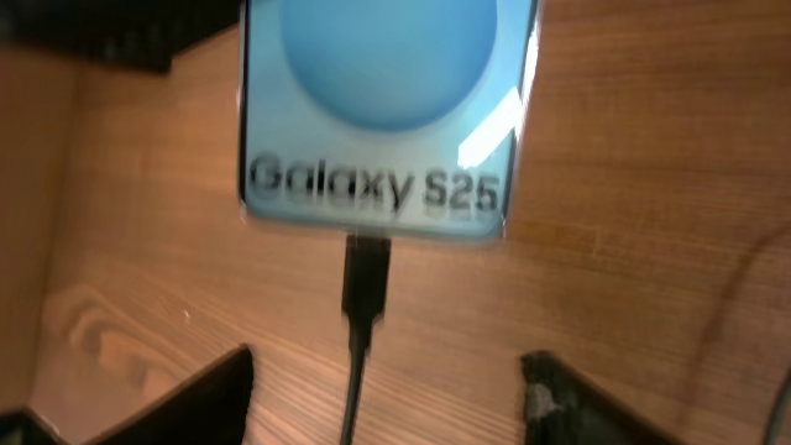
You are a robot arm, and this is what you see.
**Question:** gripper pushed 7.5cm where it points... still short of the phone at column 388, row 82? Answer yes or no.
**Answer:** no

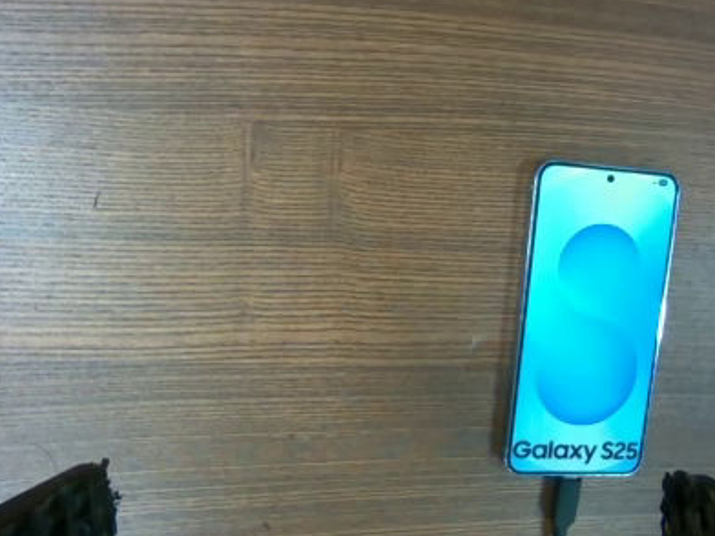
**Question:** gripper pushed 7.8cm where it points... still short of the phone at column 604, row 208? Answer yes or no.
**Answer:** yes

